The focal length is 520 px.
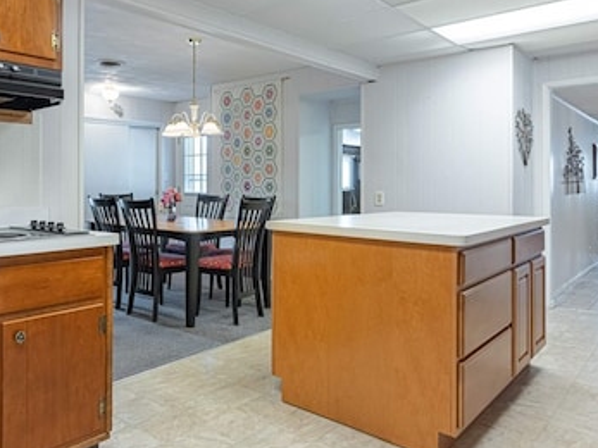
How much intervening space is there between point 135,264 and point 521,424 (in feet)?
9.69

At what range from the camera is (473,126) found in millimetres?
4790

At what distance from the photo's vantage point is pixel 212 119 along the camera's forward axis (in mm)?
5242

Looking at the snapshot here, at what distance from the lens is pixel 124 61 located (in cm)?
523

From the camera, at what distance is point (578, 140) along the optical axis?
285 inches

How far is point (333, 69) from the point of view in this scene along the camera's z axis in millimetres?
4732

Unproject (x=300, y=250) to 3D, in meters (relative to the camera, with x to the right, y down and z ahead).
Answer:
(-0.01, 0.13, 2.67)

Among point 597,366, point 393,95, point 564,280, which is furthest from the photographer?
point 564,280

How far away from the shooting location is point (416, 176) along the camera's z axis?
5.15 metres

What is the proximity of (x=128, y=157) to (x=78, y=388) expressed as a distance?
5.87 metres

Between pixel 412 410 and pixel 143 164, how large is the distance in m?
6.16

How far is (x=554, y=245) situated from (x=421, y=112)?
185 centimetres

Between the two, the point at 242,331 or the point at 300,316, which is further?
the point at 242,331

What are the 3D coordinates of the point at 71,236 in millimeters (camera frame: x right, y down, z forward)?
(-877, 50, 1894)

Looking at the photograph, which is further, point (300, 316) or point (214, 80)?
point (214, 80)

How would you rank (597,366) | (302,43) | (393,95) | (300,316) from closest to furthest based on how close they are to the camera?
1. (300,316)
2. (597,366)
3. (302,43)
4. (393,95)

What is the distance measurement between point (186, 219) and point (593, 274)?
18.0 feet

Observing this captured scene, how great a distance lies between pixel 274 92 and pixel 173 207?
202 centimetres

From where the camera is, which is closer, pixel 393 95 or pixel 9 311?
pixel 9 311

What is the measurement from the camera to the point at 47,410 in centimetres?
182

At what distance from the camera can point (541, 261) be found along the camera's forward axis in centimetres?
341

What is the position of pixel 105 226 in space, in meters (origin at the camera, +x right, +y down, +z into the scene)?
(-1.80, 0.02, 4.61)

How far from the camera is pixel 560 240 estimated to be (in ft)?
19.7
